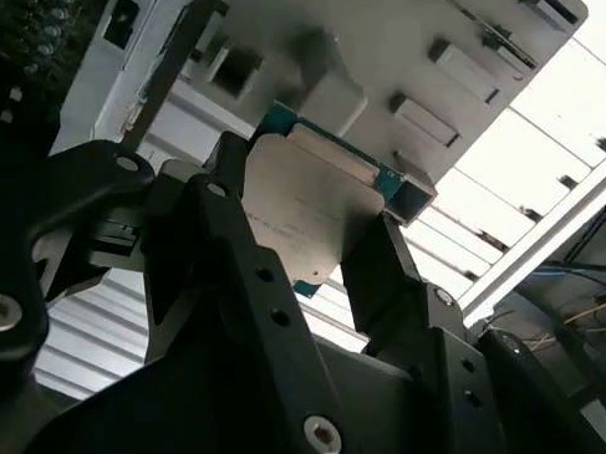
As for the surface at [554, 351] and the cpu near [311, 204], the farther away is the surface at [554, 351].
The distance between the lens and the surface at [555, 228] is 18.0 inches.
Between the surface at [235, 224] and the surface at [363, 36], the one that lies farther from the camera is the surface at [363, 36].
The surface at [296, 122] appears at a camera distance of 5.3 inches.
